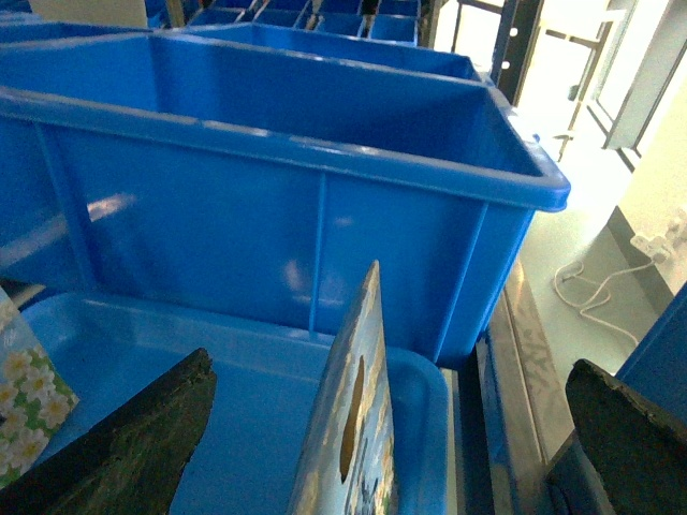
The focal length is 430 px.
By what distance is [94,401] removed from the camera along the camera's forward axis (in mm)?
295

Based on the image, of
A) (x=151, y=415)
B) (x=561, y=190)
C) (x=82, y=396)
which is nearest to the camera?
(x=151, y=415)

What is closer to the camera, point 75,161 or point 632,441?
point 632,441

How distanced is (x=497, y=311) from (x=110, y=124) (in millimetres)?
315

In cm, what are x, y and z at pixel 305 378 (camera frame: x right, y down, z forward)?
(-3.7, 8.4, 32.3)

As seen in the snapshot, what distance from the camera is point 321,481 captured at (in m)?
0.100

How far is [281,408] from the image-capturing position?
0.303 m

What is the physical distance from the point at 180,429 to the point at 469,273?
0.743ft

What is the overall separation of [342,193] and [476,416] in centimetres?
19.1

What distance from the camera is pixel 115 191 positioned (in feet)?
0.934

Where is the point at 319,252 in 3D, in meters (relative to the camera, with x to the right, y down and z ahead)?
(-0.023, -0.009, 0.283)

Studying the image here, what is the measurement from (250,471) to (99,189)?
0.211m

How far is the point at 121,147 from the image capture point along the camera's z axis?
0.265 meters

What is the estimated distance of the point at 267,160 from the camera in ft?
0.827

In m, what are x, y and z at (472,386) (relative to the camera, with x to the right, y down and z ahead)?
(0.092, 0.093, 0.331)

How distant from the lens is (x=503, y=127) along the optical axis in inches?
14.45

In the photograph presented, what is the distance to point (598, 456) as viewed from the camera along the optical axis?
0.090 metres

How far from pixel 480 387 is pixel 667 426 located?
10.30 inches

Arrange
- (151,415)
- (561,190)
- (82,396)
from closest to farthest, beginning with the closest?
(151,415), (561,190), (82,396)

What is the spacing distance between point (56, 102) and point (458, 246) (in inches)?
10.15

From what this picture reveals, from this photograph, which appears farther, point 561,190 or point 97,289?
point 97,289

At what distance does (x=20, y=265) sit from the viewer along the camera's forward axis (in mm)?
342
